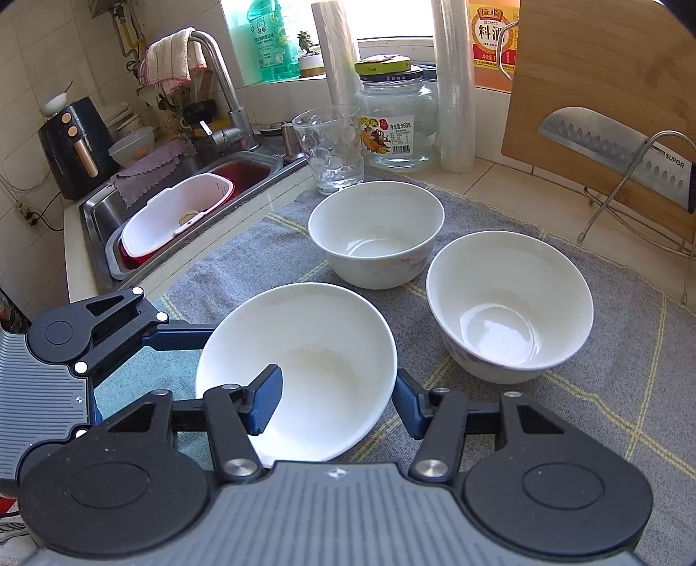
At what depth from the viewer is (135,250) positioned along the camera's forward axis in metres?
0.444

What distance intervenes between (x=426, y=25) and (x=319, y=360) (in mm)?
603

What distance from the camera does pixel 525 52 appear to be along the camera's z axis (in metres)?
0.216

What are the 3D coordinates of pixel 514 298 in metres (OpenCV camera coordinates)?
(0.130, 0.001, 0.212)

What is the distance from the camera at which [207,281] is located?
0.996ft

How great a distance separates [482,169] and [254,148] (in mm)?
431

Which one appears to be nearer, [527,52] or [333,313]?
[333,313]

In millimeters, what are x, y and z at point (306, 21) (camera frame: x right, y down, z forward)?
(-63, -561, 479)

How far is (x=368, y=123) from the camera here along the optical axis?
36.1 centimetres

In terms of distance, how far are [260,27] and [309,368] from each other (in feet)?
2.398

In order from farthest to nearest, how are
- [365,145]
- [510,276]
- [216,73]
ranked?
[216,73] > [365,145] > [510,276]

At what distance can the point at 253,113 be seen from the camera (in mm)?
689

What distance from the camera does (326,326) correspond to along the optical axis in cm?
17.7

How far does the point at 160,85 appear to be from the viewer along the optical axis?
48.1 centimetres

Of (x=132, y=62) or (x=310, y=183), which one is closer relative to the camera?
(x=310, y=183)

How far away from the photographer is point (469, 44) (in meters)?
0.253

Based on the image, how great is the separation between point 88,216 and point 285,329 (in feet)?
2.530
